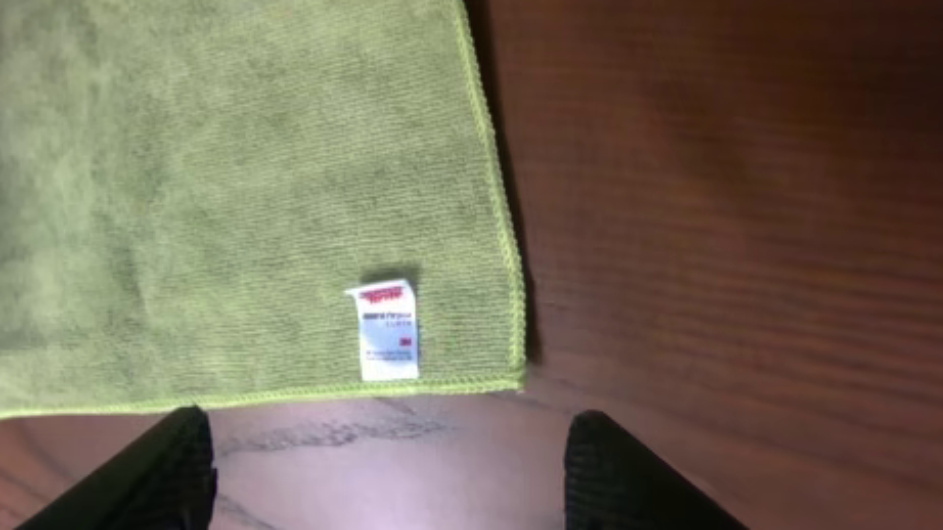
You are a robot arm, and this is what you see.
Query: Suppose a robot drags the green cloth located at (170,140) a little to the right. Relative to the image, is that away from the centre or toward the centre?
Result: toward the centre
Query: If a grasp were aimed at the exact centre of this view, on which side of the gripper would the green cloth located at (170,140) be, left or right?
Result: left
